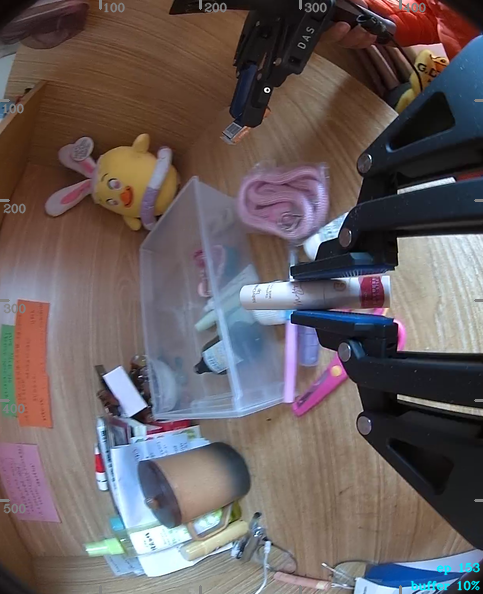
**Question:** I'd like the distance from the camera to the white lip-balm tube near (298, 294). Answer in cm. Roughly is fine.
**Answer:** 12

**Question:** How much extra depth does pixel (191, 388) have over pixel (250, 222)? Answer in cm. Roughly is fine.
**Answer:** 7

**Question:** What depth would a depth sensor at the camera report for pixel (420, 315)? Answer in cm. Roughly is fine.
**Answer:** 14

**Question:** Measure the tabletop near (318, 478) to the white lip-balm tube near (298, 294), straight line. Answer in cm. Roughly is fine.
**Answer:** 20

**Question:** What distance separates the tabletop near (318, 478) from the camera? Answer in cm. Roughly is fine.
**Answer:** 18

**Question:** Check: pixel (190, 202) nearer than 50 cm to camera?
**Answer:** yes

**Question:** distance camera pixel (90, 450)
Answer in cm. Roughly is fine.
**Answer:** 28

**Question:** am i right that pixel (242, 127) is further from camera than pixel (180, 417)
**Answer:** no

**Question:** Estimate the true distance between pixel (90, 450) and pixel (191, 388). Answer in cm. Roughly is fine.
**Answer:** 21

